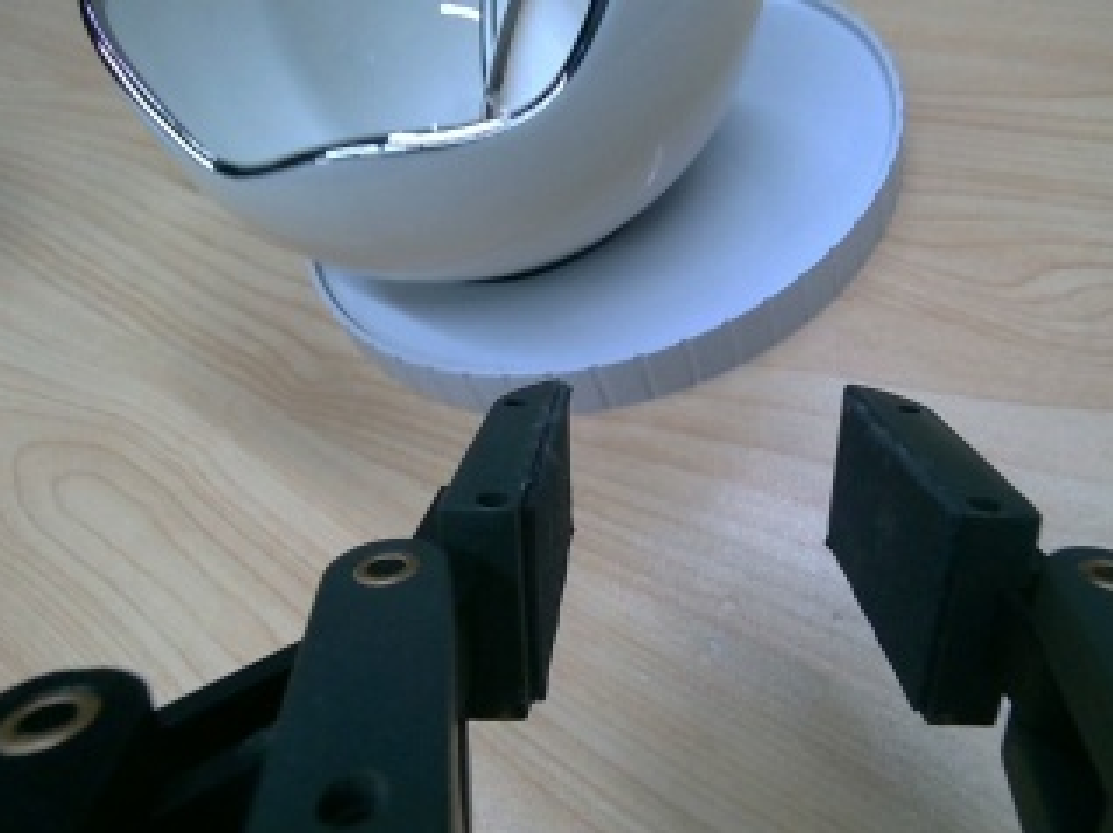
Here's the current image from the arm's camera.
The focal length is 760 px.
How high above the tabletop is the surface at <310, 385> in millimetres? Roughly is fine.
0 mm
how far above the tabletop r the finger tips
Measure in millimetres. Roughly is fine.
43 mm
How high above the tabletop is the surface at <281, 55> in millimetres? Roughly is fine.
55 mm
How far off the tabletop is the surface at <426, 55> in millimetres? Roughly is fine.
42 mm
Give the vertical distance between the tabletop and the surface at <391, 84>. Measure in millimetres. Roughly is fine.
40 mm
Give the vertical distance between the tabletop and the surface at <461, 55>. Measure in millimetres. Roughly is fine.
41 mm
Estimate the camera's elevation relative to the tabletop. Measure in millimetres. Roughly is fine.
140 mm
